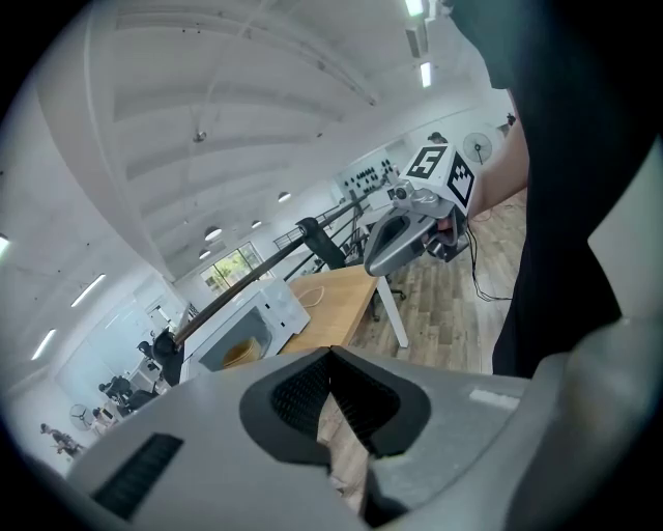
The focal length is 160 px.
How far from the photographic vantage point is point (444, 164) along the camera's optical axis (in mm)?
132

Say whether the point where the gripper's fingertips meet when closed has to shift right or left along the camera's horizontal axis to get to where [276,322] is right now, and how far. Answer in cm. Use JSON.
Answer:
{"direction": "left", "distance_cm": 24.6}

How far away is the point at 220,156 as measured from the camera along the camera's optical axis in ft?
9.330

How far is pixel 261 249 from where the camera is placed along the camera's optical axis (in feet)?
18.247

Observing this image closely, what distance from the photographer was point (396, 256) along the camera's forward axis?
0.580 ft

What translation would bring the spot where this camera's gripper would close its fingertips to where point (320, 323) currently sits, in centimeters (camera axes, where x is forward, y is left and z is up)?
(56.0, 6.0, -20.0)

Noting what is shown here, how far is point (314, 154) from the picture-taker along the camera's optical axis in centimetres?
476.3

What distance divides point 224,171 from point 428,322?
5297mm

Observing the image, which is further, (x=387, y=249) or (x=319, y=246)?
(x=319, y=246)

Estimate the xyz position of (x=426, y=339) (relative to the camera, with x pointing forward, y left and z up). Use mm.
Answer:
(1088, -762, -598)

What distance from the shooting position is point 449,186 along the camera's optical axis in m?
0.134

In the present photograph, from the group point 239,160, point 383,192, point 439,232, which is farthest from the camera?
point 239,160

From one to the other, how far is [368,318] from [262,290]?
4.348 ft

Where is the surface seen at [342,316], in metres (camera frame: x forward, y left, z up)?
(0.639, -0.043, -0.214)

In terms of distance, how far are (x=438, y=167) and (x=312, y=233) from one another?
57.52 inches

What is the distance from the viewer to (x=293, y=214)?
221.62 inches

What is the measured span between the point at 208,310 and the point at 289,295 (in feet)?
2.768

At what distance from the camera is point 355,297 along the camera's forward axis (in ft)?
2.329

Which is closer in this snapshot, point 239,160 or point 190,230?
point 239,160

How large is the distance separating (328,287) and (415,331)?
0.916 meters

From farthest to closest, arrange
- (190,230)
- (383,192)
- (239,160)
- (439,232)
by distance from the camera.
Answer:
(190,230)
(239,160)
(383,192)
(439,232)

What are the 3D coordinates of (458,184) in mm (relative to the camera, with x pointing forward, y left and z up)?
(136, -142, 92)

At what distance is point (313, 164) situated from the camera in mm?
4957

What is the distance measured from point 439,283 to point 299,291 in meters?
1.459

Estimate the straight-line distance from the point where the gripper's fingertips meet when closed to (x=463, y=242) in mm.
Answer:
219

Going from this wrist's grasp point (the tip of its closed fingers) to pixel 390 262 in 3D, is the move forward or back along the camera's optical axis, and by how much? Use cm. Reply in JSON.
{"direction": "forward", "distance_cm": 7.0}

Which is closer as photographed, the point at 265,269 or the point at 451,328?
the point at 451,328
